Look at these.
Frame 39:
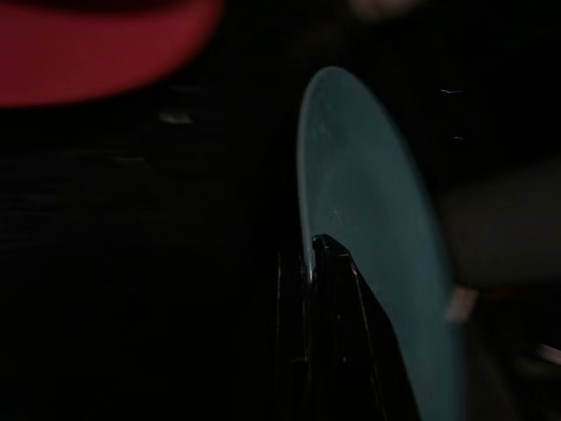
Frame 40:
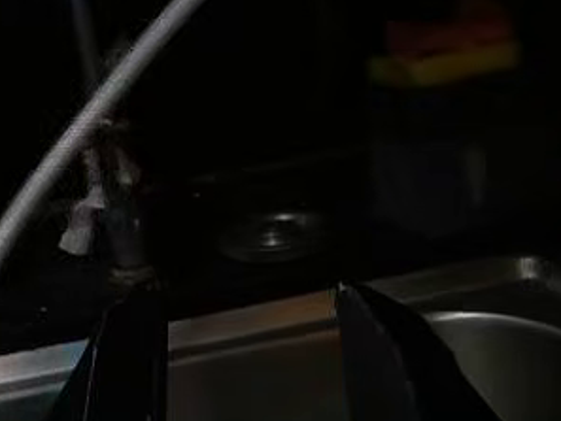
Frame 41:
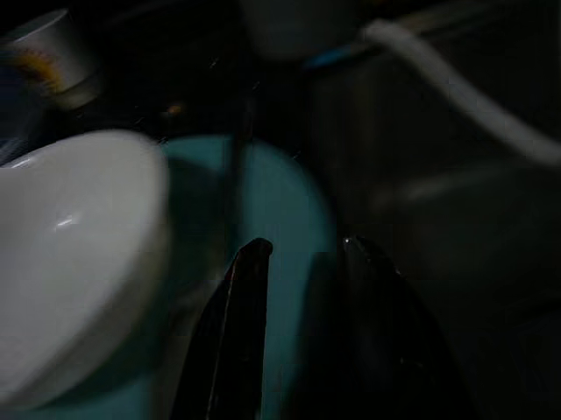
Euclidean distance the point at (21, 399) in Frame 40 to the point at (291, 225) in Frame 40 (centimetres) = 21
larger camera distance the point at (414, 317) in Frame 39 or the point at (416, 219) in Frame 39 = point at (416, 219) in Frame 39
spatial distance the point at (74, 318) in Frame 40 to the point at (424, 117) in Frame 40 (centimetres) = 25
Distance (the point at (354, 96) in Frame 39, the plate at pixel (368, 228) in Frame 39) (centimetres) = 7
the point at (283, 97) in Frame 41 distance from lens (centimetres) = 28
